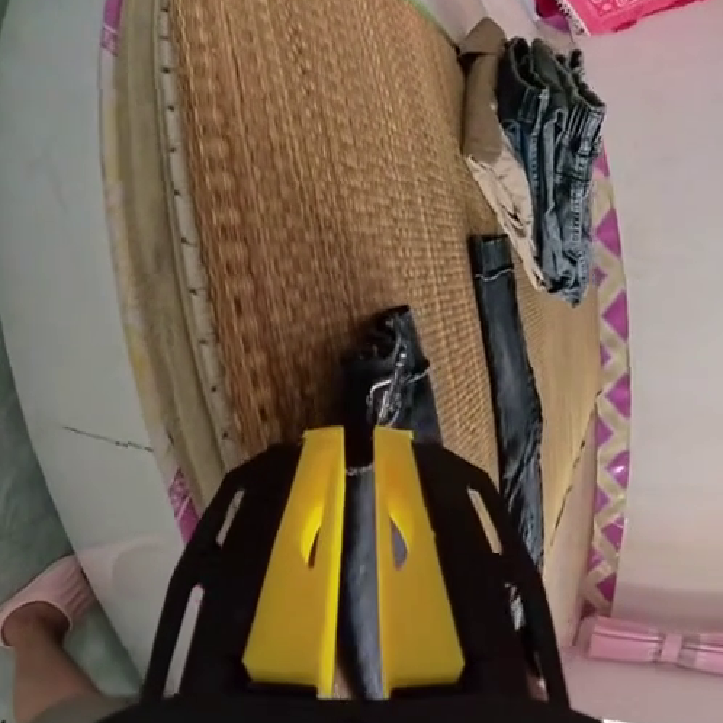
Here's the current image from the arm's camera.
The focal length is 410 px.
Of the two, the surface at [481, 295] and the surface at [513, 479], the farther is the surface at [513, 479].
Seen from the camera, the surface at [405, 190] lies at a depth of 13.1 in.
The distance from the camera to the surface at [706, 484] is 61.2 in.
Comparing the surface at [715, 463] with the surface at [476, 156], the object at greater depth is the surface at [715, 463].
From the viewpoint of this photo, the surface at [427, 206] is 14.4 in away.
